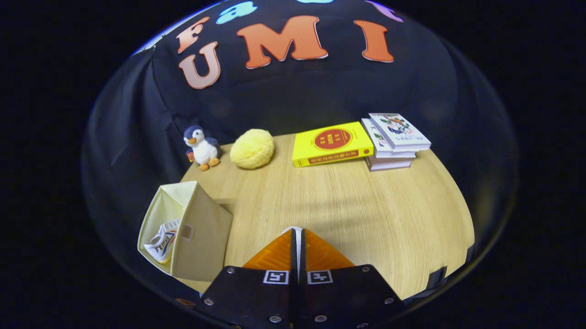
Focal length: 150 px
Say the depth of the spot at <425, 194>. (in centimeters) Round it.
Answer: 31 centimeters
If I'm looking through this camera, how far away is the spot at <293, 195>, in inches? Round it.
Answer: 16 inches
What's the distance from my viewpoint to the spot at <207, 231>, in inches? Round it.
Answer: 10 inches
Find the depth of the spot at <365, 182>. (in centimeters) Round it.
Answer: 39 centimeters
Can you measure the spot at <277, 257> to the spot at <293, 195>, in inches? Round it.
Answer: 12 inches
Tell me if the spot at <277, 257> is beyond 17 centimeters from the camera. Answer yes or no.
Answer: no
